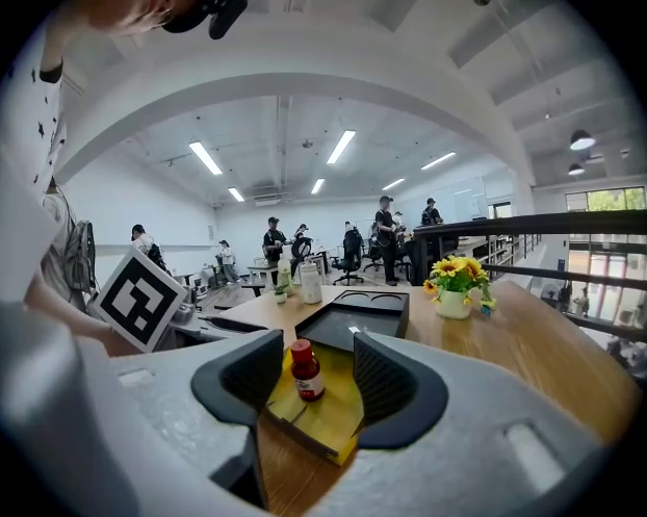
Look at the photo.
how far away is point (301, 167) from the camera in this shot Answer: 4654 millimetres
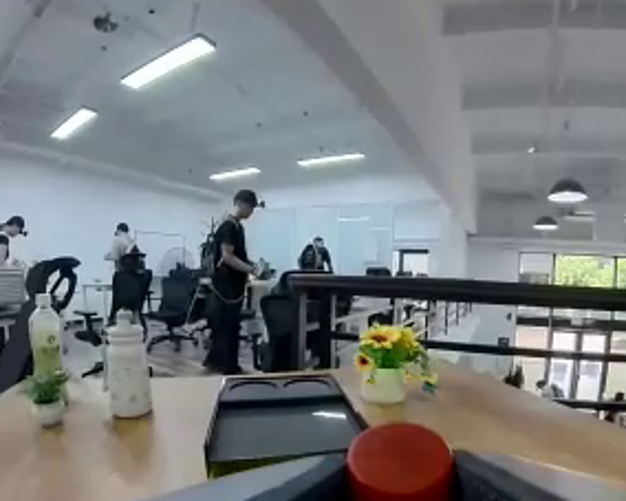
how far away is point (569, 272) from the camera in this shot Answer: 4964 millimetres
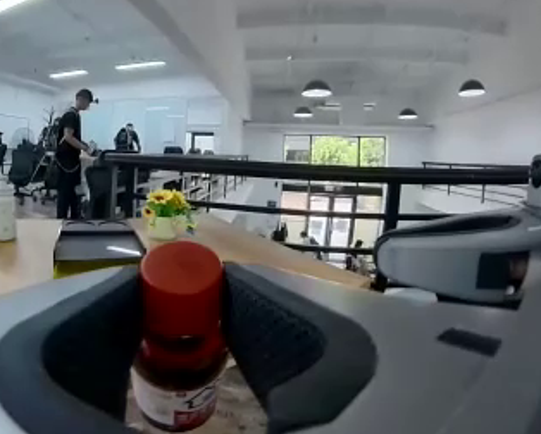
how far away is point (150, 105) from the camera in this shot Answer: 5113 millimetres
